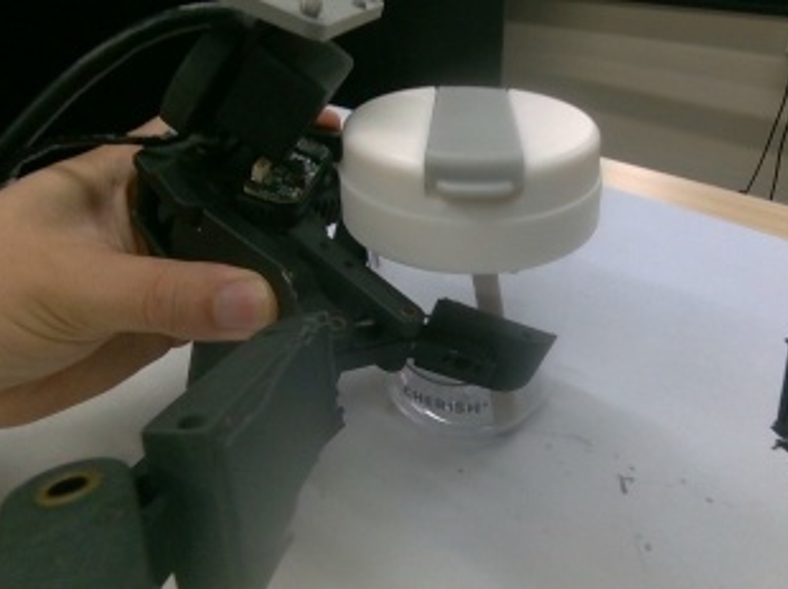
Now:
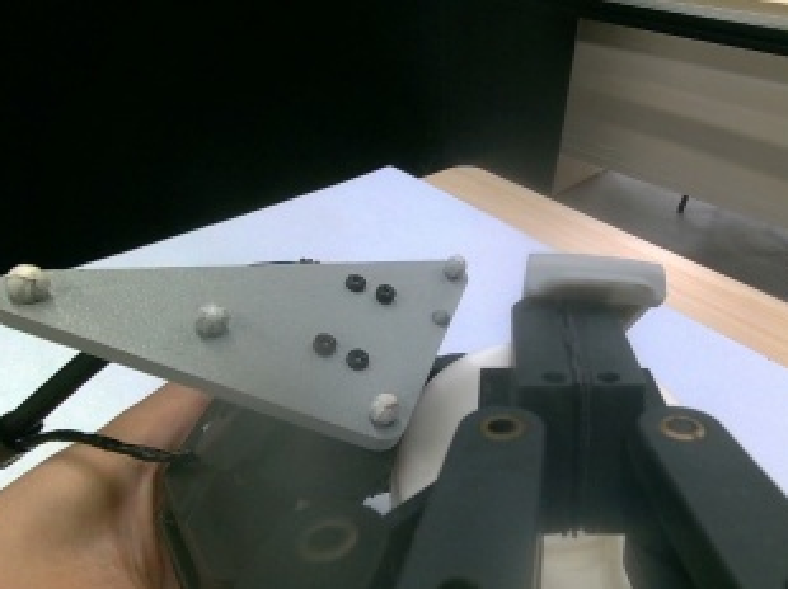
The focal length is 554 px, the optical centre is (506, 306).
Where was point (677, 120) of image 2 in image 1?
[608, 90]
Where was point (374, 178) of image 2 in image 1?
hidden
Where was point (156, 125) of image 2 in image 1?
[87, 89]
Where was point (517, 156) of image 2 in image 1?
hidden
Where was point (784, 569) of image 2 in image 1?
on the gripper
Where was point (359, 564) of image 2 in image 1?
on the gripper
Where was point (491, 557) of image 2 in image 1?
on the gripper
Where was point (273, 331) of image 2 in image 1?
out of view
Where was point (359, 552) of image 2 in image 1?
on the gripper
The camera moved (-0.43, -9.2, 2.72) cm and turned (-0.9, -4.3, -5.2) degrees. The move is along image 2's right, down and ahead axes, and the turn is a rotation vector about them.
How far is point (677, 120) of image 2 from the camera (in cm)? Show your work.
Match in image 1: (608, 90)
Lens distortion: small
Corrected for the turn = (608, 90) rotated by (0.9, 4.3, 5.2) degrees = (673, 88)
Disparity in y = 88 - 120 = -32 px
Pixels from centre = 88 - 306 = -218 px
Depth = (focal length * move down - pixels from centre * move ahead) / disparity = (554 * (-9.2) - (-218) * 2.72) / (-32) = (-5096.8 - (-592.96)) / (-32) = -4503.84 / (-32) = 140.7 cm
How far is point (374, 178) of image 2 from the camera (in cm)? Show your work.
Match in image 1: hidden, so can't triangulate
Depth by eye: about 52.9 cm
